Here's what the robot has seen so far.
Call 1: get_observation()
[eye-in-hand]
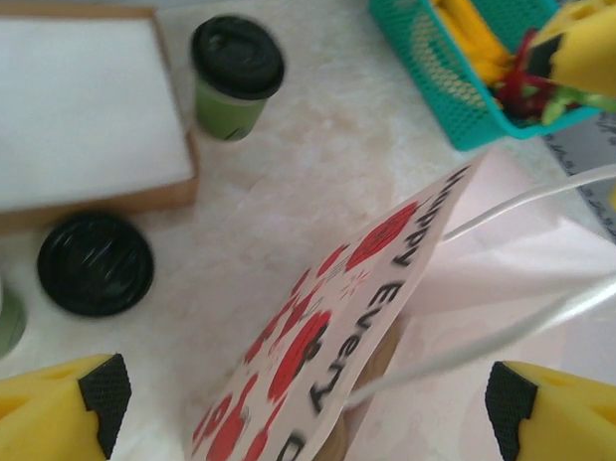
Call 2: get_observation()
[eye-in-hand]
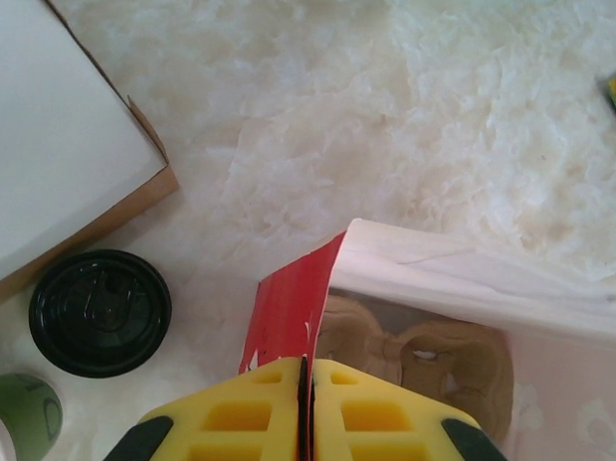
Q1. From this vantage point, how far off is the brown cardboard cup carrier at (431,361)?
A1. 0.299 m

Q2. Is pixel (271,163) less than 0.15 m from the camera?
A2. no

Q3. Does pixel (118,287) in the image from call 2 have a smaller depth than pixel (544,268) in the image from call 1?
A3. no

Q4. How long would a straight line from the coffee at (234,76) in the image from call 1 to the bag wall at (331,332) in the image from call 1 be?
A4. 0.243 m

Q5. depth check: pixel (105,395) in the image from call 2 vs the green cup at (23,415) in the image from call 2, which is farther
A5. pixel (105,395) in the image from call 2

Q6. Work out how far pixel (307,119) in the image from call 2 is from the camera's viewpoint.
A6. 0.359 m

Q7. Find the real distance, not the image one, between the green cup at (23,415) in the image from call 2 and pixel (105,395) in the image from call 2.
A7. 0.075 m

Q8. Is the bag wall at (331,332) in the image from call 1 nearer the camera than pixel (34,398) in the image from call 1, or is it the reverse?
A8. pixel (34,398) in the image from call 1

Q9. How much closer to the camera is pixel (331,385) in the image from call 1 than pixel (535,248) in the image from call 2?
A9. 0.243 m

